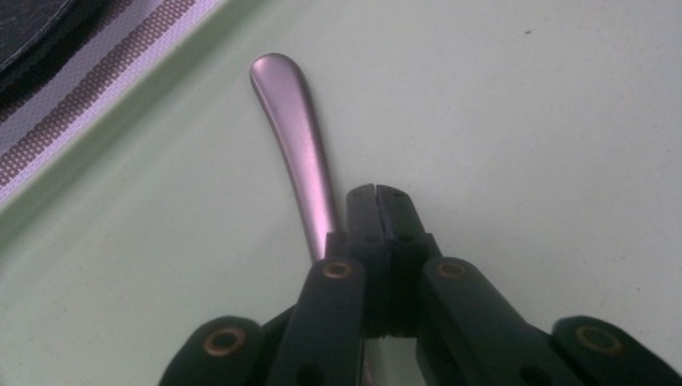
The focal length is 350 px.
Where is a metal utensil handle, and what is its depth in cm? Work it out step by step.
Position in the image: (277, 81)
Opposite edges: (285, 159), (323, 146)
Apparent size = sqrt((323 - 285)^2 + (159 - 146)^2) = 40 px
True size: about 1.4 cm
Depth = focal length * true size / apparent size = 350 * 1.4 / 40 = 12.2 cm
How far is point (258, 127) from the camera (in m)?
0.13
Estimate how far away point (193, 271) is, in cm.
11.4
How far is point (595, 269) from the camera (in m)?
0.11
